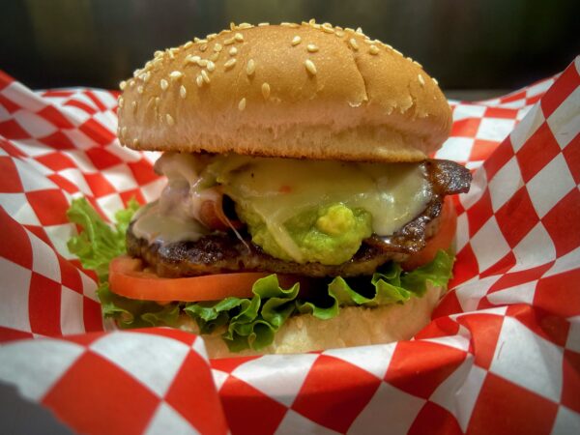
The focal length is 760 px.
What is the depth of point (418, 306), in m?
0.273
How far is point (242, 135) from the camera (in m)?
0.238
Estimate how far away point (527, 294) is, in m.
0.238
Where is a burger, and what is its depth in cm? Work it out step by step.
Location: (286, 191)
Edges: (112, 261), (449, 130)
Size in the image = sqrt((449 - 112)**2 + (261 - 130)**2) = 362 px
Real size ~ 12.1 cm
Distance from the camera = focal length * real size / size in the image = 760 * 12.1 / 362 = 25.4 cm
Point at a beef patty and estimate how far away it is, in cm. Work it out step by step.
Location: (260, 261)
Edges: (132, 255), (466, 188)
Size in the image = sqrt((466 - 132)**2 + (255 - 188)**2) = 341 px
Real size ~ 11.7 cm
Distance from the camera = focal length * real size / size in the image = 760 * 11.7 / 341 = 26.1 cm
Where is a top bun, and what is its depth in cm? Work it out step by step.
Location: (284, 96)
Edges: (122, 96), (447, 104)
Size in the image = sqrt((447 - 122)**2 + (104 - 96)**2) = 325 px
Real size ~ 10.3 cm
Distance from the camera = focal length * real size / size in the image = 760 * 10.3 / 325 = 24.1 cm
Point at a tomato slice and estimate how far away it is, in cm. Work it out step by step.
Location: (175, 288)
Edges: (109, 278), (266, 275)
Size in the image = sqrt((266 - 109)**2 + (278 - 275)**2) = 157 px
Real size ~ 5.3 cm
Distance from the camera = focal length * real size / size in the image = 760 * 5.3 / 157 = 25.7 cm
